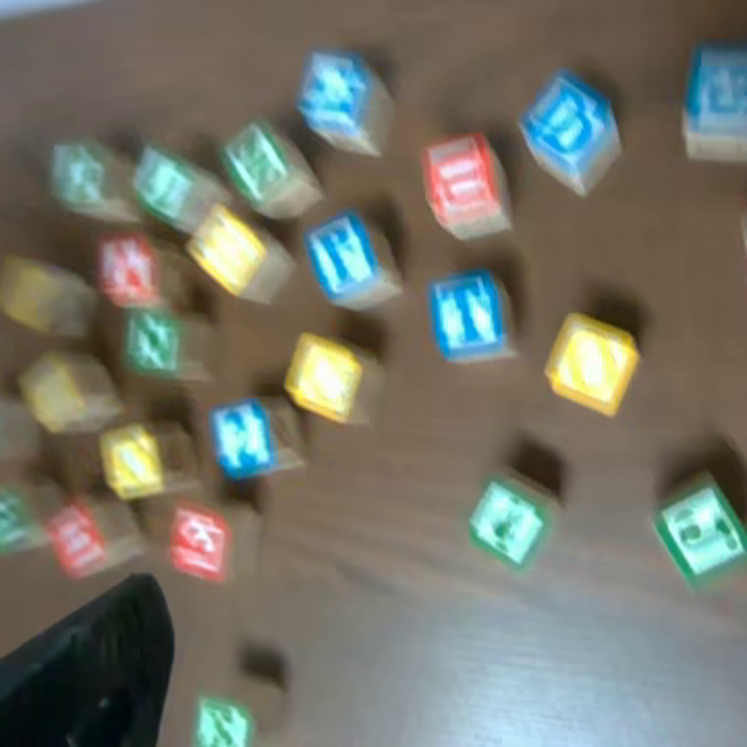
Question: Would a gripper moving from the yellow block seen at x=596, y=355 to the wooden cube seen at x=461, y=167 need to go leftward in the frame? Format: JSON
Answer: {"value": "yes"}

Question: Using screen coordinates where y increases downward, is the dy needed to move a cursor from the yellow block seen at x=596, y=355 to the wooden cube seen at x=461, y=167 negative or positive? Format: JSON
Answer: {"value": "negative"}

Question: To bring the yellow block seen at x=596, y=355 toward the wooden cube seen at x=461, y=167, should the gripper drag it rightward in the image? Format: JSON
Answer: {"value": "no"}

